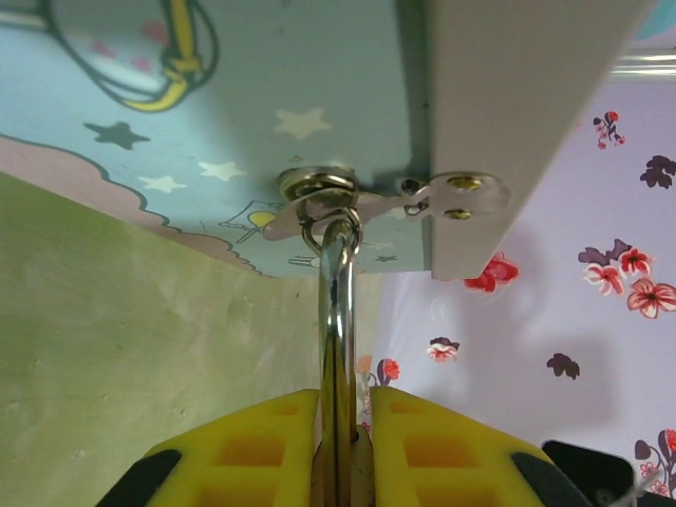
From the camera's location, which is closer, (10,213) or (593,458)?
(10,213)

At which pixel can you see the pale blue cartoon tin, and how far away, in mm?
(265, 106), 44 mm

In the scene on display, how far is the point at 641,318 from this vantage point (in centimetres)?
58.1

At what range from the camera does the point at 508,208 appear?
2.70 inches

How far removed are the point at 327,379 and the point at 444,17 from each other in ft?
0.17

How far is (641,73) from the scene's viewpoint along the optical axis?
67.5 centimetres

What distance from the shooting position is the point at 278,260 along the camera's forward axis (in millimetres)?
110

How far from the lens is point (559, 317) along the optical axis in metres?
0.60

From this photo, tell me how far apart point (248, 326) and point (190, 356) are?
4.4cm

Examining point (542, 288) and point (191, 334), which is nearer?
point (191, 334)

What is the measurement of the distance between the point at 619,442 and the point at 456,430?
0.63 meters

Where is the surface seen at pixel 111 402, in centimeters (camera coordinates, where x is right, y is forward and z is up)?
(-6.0, 10.9, -4.0)

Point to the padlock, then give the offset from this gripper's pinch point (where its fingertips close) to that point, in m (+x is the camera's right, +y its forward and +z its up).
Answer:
[340, 318], offset (-0.001, -0.029, 0.019)

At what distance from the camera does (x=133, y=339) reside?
0.12 meters

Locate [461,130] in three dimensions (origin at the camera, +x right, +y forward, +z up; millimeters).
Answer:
(14, 46, 14)

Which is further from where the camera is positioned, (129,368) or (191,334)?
(191,334)

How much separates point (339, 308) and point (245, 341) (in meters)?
0.13

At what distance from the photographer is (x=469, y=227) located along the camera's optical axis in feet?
0.26

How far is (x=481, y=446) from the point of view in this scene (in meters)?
0.07
